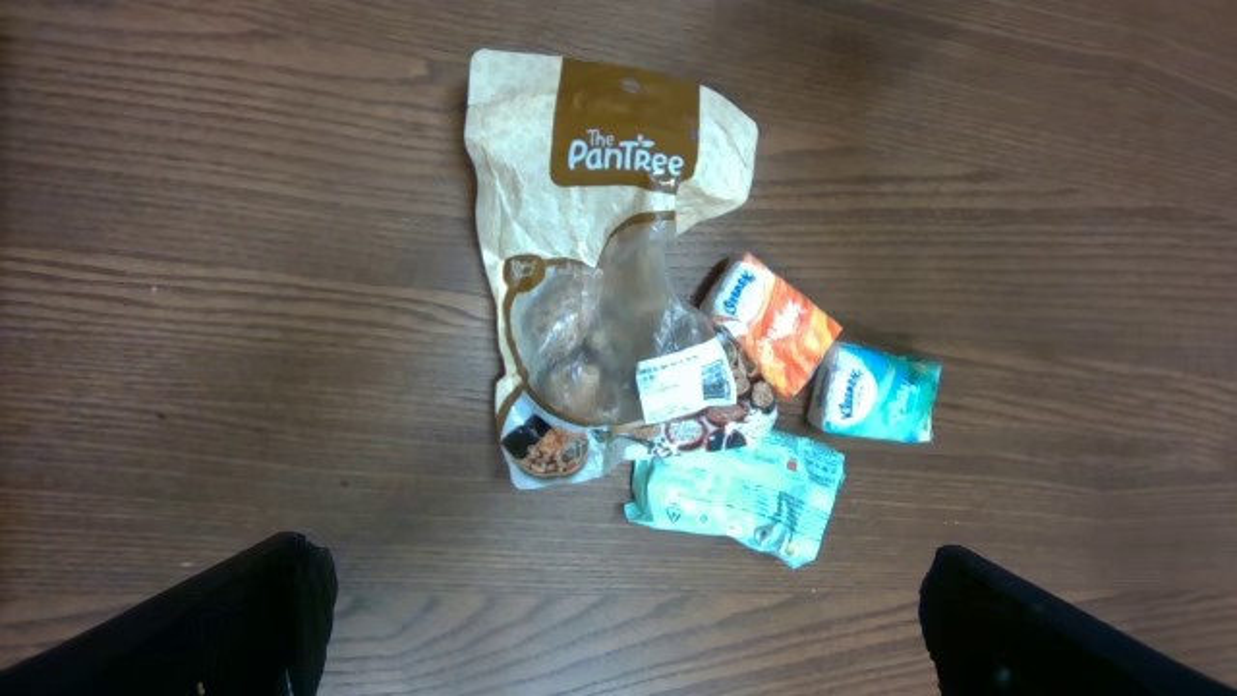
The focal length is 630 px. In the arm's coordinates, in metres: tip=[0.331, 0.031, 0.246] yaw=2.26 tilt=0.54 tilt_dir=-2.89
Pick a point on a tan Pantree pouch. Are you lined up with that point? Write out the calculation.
Tan Pantree pouch: pixel (611, 147)
Going straight down, the gripper lands at: (504, 427)
Error right in the image ≈ 0.042 m
Error up in the image ≈ 0.131 m
Image right, in the arm's axes = (cos(yaw), sin(yaw)) = (cos(2.26), sin(2.26)) = (-0.636, 0.772)
Image up, in the arm's axes = (-sin(yaw), cos(yaw)) = (-0.772, -0.636)
Move = error right × image right + error up × image up = 0.042 × (-0.636, 0.772) + 0.131 × (-0.772, -0.636) = (-0.128, -0.051) m
Target = tip + move = (0.331, 0.031) + (-0.128, -0.051) = (0.203, -0.020) m
Distance to move = √((-0.128)² + (-0.051)²) = 0.138 m
Lined up (within 0.02 m)? 0.138 ≥ 0.02, so no
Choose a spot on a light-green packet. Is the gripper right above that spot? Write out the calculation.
Light-green packet: pixel (748, 493)
Going straight down, the gripper lands at: (504, 427)
Error right in the image ≈ 0.132 m
Error up in the image ≈ -0.036 m
Image right, in the arm's axes = (cos(yaw), sin(yaw)) = (cos(2.26), sin(2.26)) = (-0.636, 0.772)
Image up, in the arm's axes = (-sin(yaw), cos(yaw)) = (-0.772, -0.636)
Move = error right × image right + error up × image up = 0.132 × (-0.636, 0.772) + (-0.036) × (-0.772, -0.636) = (-0.056, 0.125) m
Target = tip + move = (0.331, 0.031) + (-0.056, 0.125) = (0.275, 0.156) m
Distance to move = √((-0.056)² + 0.125²) = 0.137 m
Lined up (within 0.02 m)? 0.137 ≥ 0.02, so no
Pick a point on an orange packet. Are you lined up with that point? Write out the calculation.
Orange packet: pixel (762, 310)
Going straight down, the gripper lands at: (504, 427)
Error right in the image ≈ 0.138 m
Error up in the image ≈ 0.064 m
Image right, in the arm's axes = (cos(yaw), sin(yaw)) = (cos(2.26), sin(2.26)) = (-0.636, 0.772)
Image up, in the arm's axes = (-sin(yaw), cos(yaw)) = (-0.772, -0.636)
Move = error right × image right + error up × image up = 0.138 × (-0.636, 0.772) + 0.064 × (-0.772, -0.636) = (-0.137, 0.066) m
Target = tip + move = (0.331, 0.031) + (-0.137, 0.066) = (0.194, 0.097) m
Distance to move = √((-0.137)² + 0.066²) = 0.152 m
Lined up (within 0.02 m)? 0.152 ≥ 0.02, so no
